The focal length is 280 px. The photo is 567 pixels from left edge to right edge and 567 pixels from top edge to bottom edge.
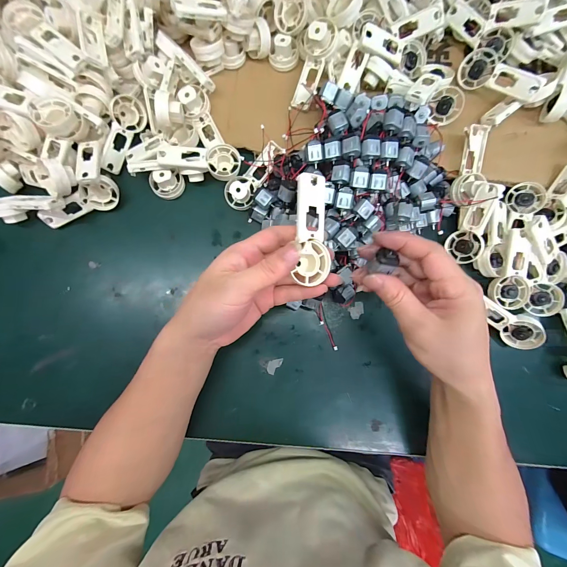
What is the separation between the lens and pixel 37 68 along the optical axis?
0.311m

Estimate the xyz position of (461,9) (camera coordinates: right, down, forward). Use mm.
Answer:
(222, -342, 343)

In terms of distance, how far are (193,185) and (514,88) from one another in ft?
1.320

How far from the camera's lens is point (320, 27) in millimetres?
311

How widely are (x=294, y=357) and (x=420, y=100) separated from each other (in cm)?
32.8

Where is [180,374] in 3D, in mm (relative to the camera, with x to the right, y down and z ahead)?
(-91, 81, 243)

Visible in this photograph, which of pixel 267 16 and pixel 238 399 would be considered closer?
pixel 238 399

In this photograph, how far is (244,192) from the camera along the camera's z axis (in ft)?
1.093

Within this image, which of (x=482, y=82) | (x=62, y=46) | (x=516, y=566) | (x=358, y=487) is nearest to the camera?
(x=516, y=566)

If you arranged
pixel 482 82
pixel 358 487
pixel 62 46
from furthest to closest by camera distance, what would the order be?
pixel 358 487, pixel 482 82, pixel 62 46

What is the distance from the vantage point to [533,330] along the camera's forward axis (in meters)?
0.318

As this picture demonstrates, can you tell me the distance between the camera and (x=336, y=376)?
335 mm

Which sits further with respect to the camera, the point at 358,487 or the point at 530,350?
the point at 358,487

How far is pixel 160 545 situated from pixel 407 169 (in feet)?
1.430

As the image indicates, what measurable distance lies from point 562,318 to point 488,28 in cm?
36.9

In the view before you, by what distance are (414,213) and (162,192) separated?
0.306 meters

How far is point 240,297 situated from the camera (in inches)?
8.15

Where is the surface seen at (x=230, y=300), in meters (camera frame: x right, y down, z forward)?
(-0.039, 0.013, 0.205)

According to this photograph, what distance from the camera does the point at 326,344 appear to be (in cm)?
33.9

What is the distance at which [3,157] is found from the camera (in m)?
0.332

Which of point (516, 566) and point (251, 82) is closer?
point (516, 566)

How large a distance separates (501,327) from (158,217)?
44.5cm

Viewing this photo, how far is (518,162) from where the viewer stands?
35.4 cm
